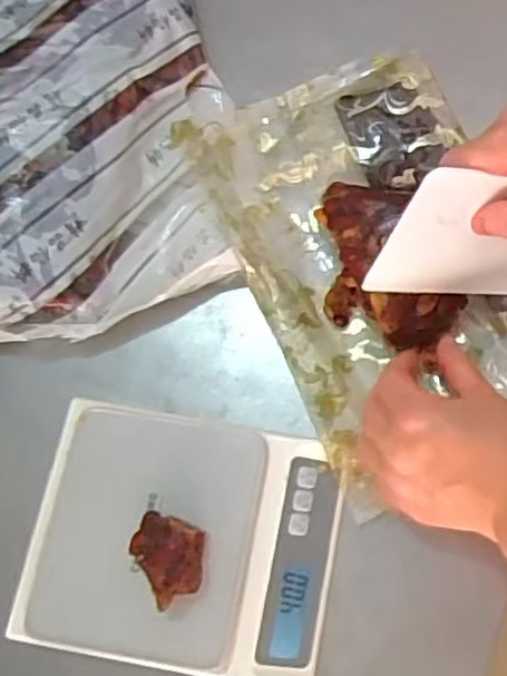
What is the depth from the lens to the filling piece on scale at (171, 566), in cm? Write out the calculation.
Opposite edges: (159, 512), (159, 611)
Physical size parallel to the image plane: about 5.8 cm
Size in pixels = 611 - 512 = 99 px
Focal length: about 750 px
Distance = focal length * physical size / size in pixels = 750 * 5.8 / 99 = 43.9 cm
